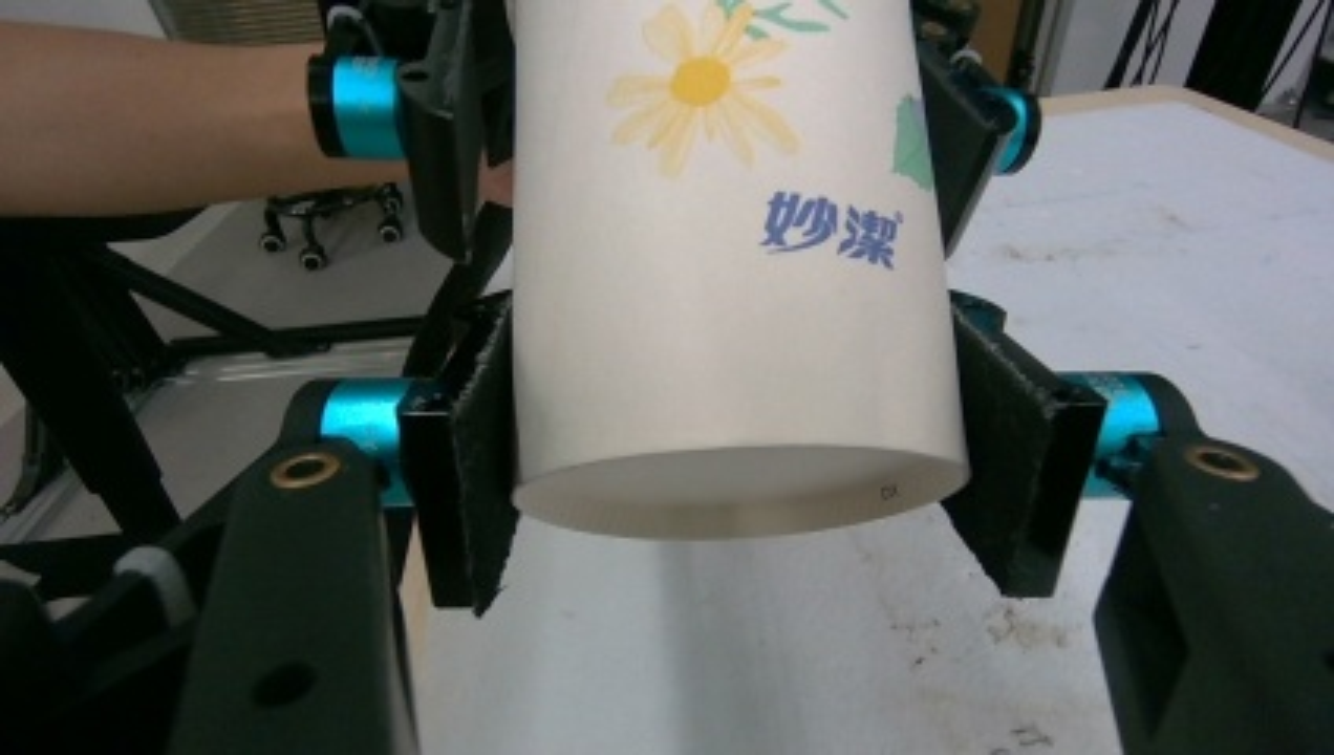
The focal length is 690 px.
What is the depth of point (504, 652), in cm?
20.6
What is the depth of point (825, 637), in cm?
20.0
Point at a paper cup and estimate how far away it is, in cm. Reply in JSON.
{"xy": [737, 382], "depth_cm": 7.3}
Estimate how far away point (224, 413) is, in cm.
140.4
